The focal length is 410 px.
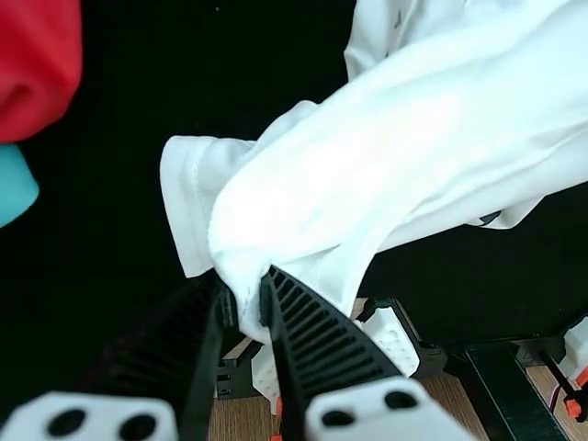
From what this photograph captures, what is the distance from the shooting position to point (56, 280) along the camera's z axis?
0.237 meters

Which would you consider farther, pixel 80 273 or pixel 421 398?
pixel 80 273

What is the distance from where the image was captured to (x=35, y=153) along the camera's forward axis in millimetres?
199

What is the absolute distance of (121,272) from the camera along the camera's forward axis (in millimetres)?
237

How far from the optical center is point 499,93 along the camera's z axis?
0.165m

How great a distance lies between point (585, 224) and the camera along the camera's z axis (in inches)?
10.60

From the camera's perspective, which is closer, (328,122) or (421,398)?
(421,398)

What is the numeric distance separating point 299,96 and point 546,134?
0.105 meters

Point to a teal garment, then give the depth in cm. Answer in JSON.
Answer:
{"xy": [14, 189], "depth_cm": 19.1}

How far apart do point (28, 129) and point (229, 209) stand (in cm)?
9.8

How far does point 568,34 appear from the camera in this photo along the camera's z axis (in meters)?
0.163

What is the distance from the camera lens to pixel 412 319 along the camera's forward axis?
307 mm

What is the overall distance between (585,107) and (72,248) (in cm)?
25.3

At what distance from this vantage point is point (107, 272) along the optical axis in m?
0.237

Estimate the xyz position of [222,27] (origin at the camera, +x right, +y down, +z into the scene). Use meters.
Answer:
(-0.030, -0.080, 0.176)

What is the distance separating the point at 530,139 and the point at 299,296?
0.416 ft

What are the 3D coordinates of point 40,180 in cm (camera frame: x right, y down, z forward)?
(-12.4, -1.8, 20.5)
